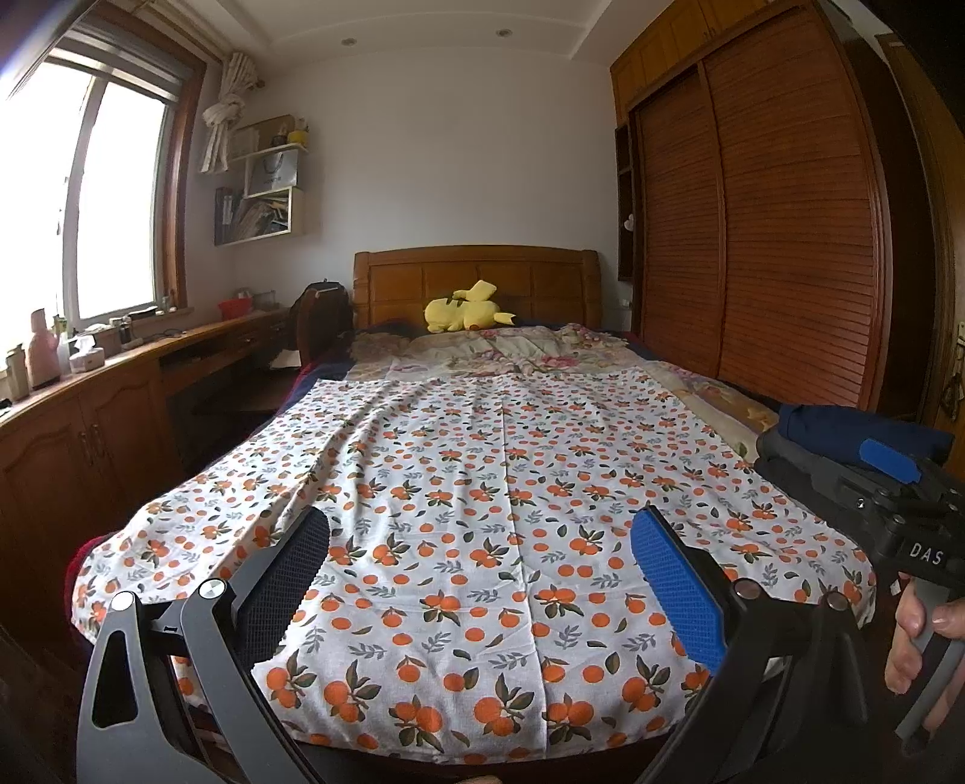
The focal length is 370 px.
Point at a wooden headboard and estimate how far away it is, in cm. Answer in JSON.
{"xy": [547, 284], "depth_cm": 211.2}
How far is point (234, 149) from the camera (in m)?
1.554
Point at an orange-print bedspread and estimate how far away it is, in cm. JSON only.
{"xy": [480, 613], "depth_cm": 37.6}
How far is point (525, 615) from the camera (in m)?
0.367
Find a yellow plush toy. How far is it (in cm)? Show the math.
Position in the image: (470, 309)
Edge pixels: (425, 313), (494, 302)
Apparent size = sqrt((494 - 425)**2 + (313 - 302)**2) = 70 px
Physical size ~ 37.4 cm
Distance from the camera = focal length * physical size / apparent size = 370 * 37.4 / 70 = 197.7 cm
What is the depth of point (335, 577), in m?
0.418
